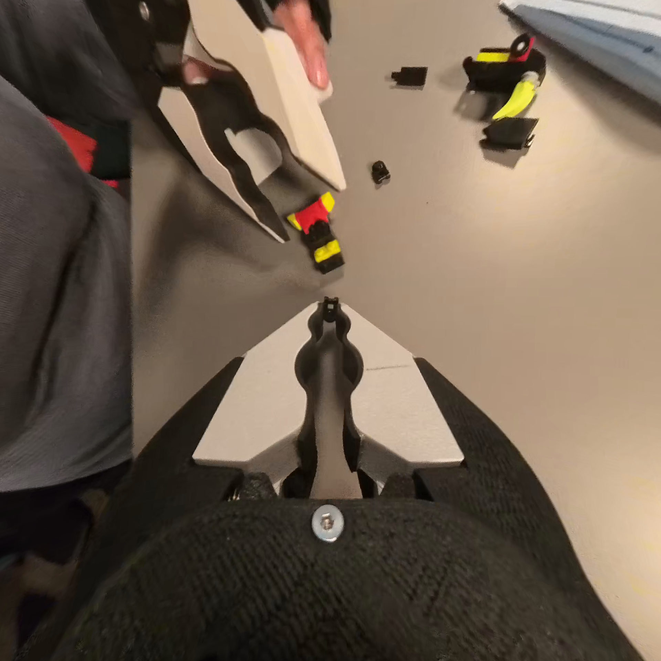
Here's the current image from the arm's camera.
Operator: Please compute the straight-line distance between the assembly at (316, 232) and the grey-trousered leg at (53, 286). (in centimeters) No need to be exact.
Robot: 20 centimeters.
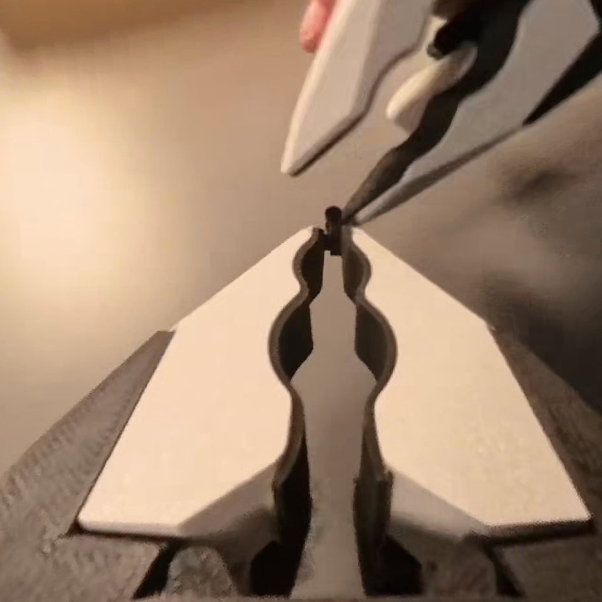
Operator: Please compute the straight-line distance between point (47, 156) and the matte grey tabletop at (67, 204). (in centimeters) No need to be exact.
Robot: 4 centimeters.
